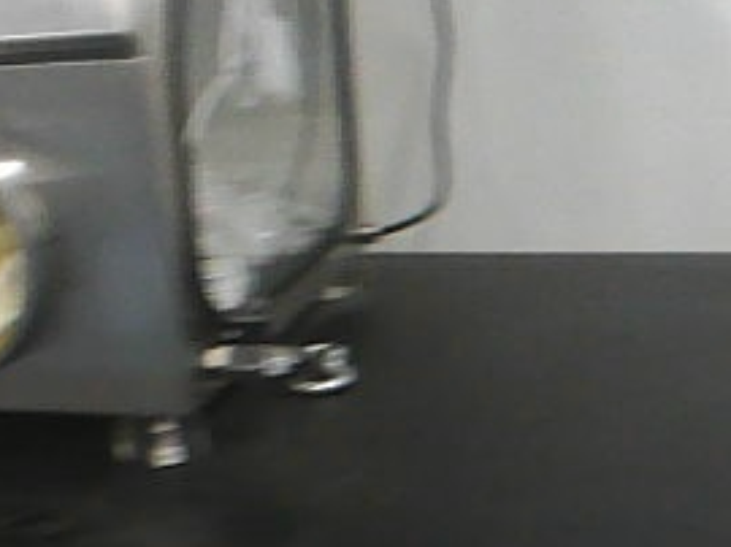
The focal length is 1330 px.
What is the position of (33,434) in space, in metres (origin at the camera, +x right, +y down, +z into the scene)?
(-0.198, 0.096, 0.782)

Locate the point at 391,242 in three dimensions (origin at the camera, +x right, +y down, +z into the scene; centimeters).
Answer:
(2.3, -2.8, 123.4)

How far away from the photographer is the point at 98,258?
69.3 cm

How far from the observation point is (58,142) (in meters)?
0.677

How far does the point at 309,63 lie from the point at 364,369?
24.9 cm

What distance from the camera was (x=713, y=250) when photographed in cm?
116.6

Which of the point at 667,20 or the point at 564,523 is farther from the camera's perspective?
the point at 667,20

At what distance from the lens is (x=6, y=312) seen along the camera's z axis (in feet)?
2.224

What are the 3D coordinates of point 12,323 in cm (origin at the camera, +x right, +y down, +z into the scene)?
(-18.3, 2.5, 68.0)

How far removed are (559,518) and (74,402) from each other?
0.265m

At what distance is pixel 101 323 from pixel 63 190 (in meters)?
0.074

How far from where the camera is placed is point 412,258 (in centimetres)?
117.3

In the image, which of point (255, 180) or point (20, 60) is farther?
point (255, 180)

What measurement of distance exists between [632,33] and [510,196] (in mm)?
165

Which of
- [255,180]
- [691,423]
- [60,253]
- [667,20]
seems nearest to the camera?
[60,253]

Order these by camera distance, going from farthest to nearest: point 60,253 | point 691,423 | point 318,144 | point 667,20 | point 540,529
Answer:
point 667,20 → point 318,144 → point 691,423 → point 60,253 → point 540,529

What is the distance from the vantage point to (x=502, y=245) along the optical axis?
1214 millimetres

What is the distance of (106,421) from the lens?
797 millimetres

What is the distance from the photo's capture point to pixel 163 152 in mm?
679

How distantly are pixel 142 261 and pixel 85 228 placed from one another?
0.034 meters

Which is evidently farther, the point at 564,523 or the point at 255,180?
the point at 255,180

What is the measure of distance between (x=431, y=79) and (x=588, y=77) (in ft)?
0.430

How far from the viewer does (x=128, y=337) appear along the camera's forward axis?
0.703 metres
